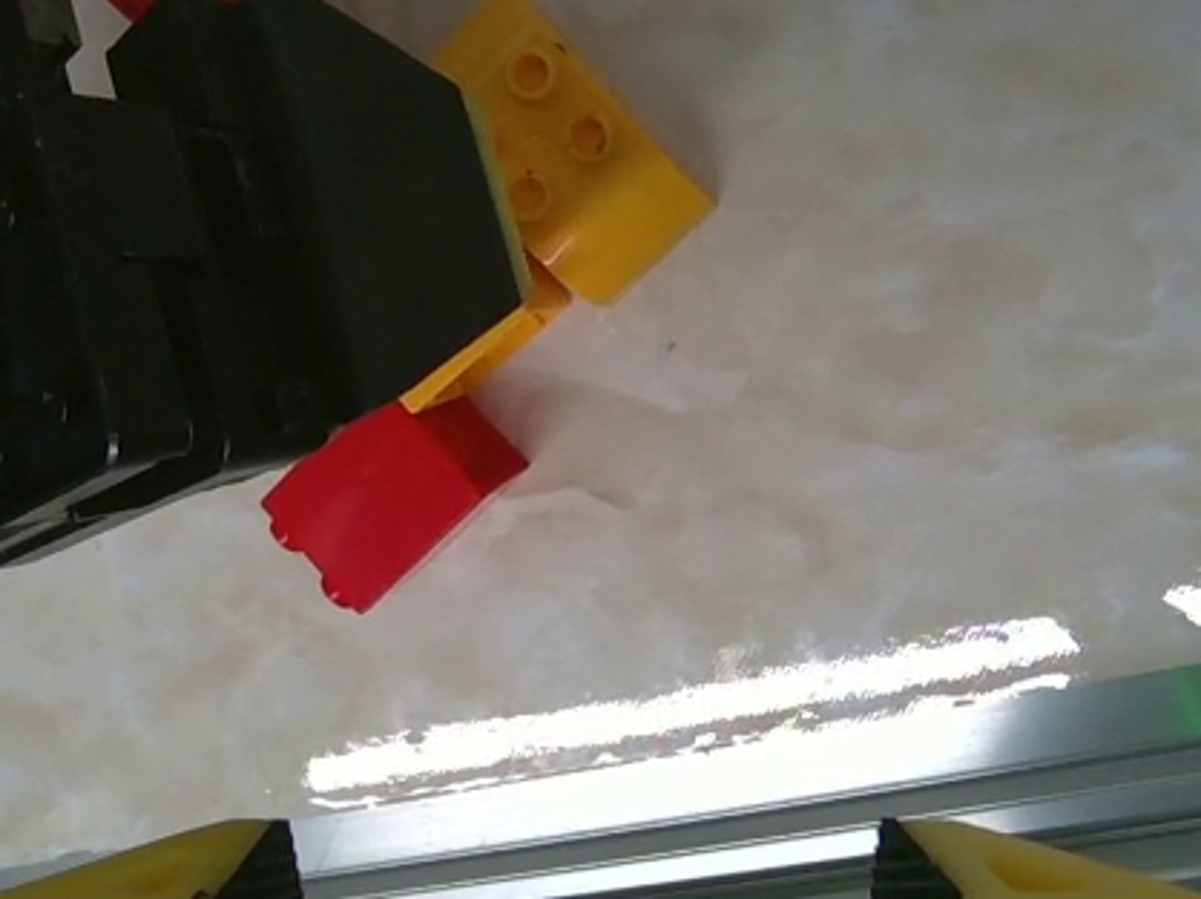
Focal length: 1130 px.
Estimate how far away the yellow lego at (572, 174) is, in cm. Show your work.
Physical size ≈ 5.9 cm
Edge pixels: (451, 39), (653, 263)
Size in pixels = √((653 − 451)² + (263 − 39)²) = 302 px
Depth = focal length × physical size ÷ size in pixels = 1130 × 5.9 ÷ 302 = 22.1 cm
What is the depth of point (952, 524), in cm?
23.0
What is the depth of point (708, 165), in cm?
22.9
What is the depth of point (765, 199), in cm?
22.8
